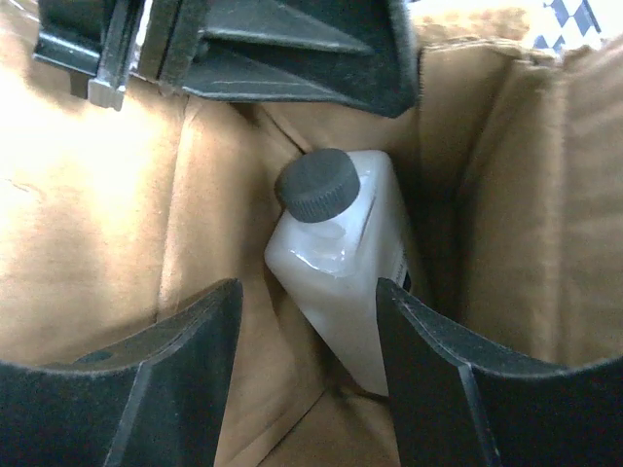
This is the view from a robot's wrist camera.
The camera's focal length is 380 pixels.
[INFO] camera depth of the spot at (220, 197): 13.5 centimetres
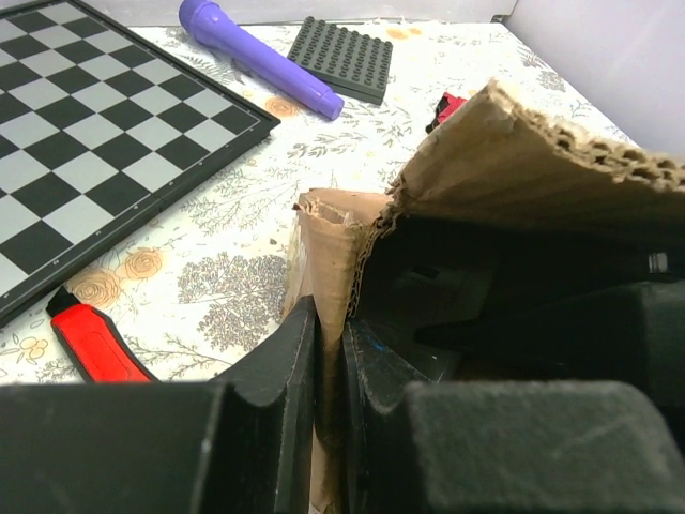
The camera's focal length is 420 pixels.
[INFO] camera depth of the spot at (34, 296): 28.2 centimetres
